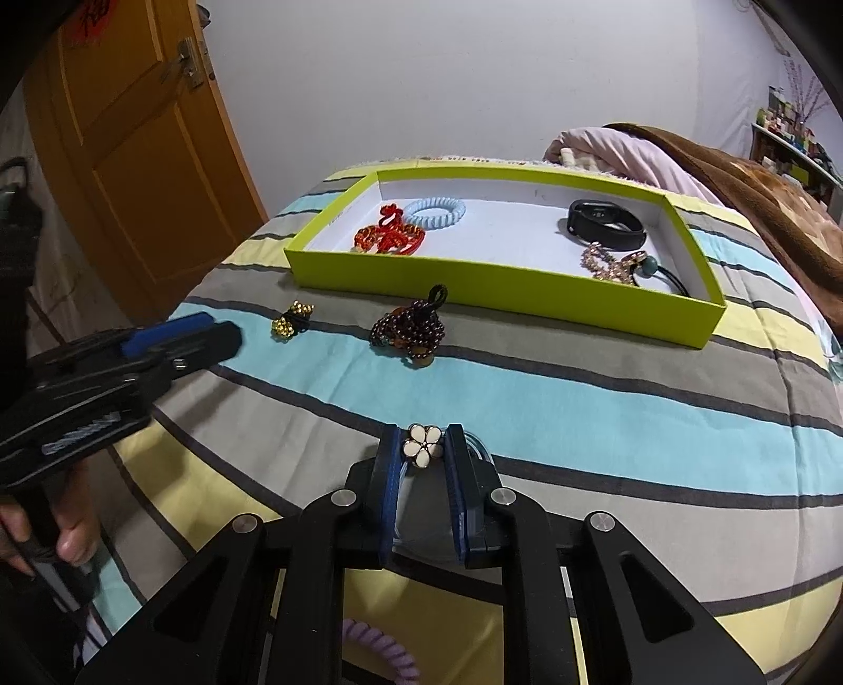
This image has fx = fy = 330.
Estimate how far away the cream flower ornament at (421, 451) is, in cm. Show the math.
Physical size ≈ 1.6 cm
Opposite edges: (420, 468), (425, 426)
Size in pixels = √((425 − 420)² + (468 − 426)²) = 42 px
Depth = focal length × physical size / size in pixels = 330 × 1.6 / 42 = 12.6 cm
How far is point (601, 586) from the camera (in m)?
0.044
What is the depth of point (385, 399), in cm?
15.2
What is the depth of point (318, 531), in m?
0.062
